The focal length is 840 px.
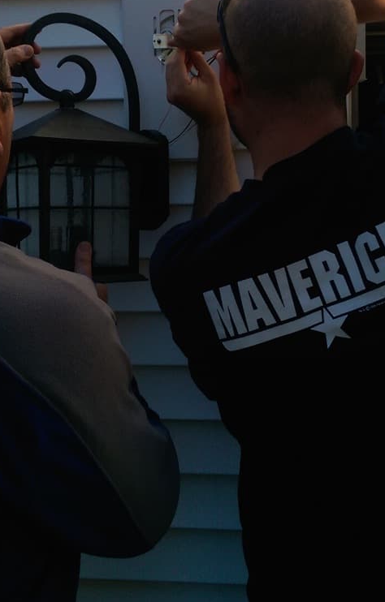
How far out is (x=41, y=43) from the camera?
2164 millimetres

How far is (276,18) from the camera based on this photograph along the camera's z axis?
136 centimetres

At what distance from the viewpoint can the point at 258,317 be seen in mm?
1327

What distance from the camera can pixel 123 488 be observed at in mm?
1267

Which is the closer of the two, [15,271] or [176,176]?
[15,271]

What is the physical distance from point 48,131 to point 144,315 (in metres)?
0.73

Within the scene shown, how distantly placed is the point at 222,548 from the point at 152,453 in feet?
3.42

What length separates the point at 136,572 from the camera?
7.54ft

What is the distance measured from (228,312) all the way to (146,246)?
0.88 metres

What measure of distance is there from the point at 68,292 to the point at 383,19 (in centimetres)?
93

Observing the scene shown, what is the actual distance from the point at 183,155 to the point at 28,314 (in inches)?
42.6

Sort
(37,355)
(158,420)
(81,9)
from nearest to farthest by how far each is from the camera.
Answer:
(37,355) < (158,420) < (81,9)

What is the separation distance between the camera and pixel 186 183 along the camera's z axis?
7.20 feet

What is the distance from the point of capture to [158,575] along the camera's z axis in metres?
2.30

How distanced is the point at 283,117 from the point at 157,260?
0.33 metres

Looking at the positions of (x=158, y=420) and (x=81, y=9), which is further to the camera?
(x=81, y=9)

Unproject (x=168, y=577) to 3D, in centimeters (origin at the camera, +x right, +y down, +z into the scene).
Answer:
(-7, 73, 229)

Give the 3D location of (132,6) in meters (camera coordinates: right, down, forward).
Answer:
(-0.15, -0.76, 2.13)

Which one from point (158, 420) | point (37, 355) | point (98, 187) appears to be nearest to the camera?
point (37, 355)

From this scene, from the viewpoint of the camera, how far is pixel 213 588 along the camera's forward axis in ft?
7.54

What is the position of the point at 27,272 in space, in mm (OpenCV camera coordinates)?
(-243, -42, 1224)

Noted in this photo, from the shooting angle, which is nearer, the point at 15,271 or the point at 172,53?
the point at 15,271

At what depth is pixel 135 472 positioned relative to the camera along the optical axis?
1.29 metres
